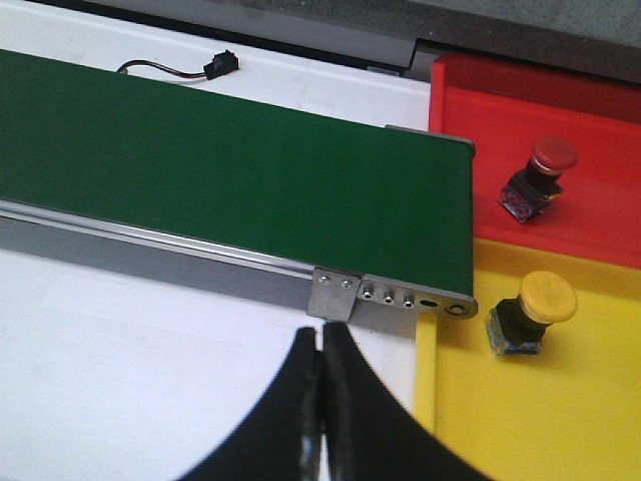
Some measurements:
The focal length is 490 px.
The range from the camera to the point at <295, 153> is 15 in.
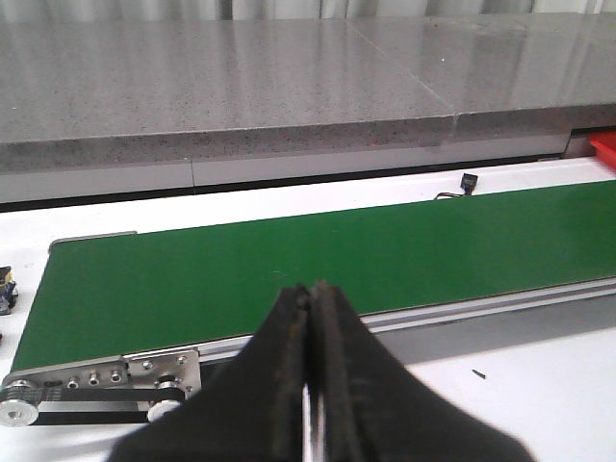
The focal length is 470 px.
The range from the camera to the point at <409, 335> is 18 in.
